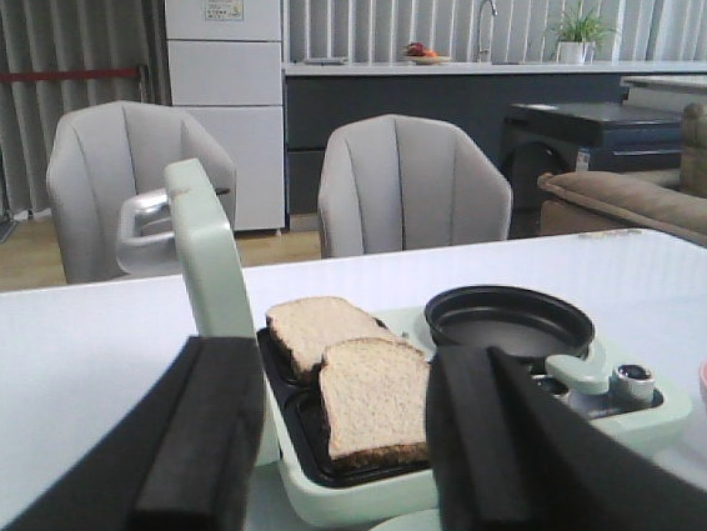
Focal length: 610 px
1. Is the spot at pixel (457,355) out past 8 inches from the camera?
No
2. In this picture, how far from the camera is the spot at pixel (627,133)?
~83.0 inches
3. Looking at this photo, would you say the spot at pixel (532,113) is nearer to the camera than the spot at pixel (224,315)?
No
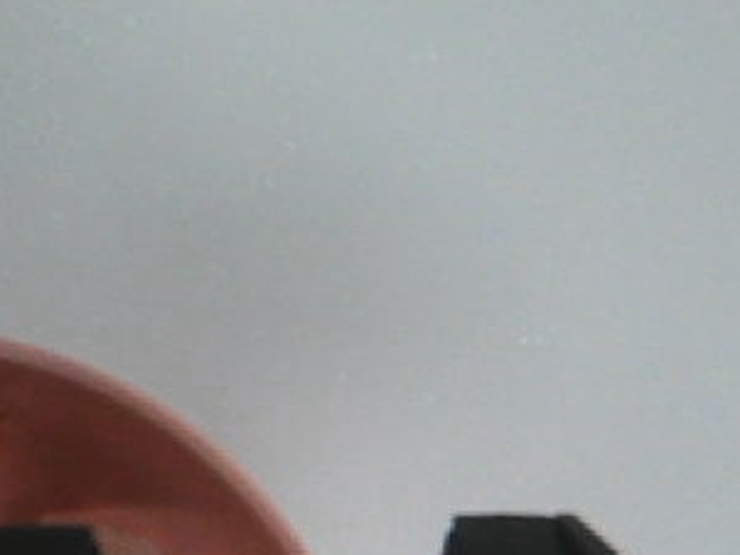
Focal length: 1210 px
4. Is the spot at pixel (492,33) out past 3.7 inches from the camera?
Yes
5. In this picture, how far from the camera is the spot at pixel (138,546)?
~8.1 inches
